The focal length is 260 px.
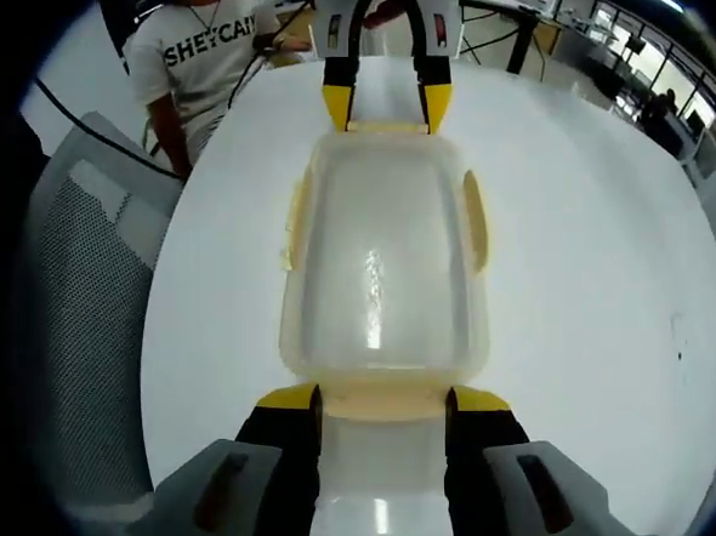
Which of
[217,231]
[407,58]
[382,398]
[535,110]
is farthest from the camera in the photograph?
[407,58]

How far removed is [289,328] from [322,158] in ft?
0.457

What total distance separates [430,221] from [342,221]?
6.2 cm

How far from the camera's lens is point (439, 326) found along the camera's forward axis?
15.0 cm

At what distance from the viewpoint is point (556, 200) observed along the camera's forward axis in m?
0.185

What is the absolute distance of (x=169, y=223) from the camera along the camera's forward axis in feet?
0.729

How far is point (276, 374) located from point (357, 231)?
11.0cm

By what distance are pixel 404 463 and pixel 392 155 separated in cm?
22.5

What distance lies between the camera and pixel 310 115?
251 mm

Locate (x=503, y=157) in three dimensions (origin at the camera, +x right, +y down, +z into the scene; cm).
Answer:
(14.0, -11.1, 20.8)

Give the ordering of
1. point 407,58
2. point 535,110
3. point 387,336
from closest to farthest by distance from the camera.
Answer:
point 387,336
point 535,110
point 407,58

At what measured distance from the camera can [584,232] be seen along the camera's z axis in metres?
0.170

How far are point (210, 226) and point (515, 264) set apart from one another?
0.253m

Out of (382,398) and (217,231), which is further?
(217,231)

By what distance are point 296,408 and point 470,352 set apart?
0.110m

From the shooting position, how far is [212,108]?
0.490 metres

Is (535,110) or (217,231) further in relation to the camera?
(535,110)

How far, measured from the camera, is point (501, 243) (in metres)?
0.172

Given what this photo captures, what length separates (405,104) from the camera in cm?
24.8

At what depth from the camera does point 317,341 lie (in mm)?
150

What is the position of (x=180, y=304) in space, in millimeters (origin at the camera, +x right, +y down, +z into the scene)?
(-149, 29, 176)

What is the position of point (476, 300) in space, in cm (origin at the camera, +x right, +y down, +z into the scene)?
(7.8, 2.1, 15.6)

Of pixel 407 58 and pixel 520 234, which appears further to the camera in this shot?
pixel 407 58
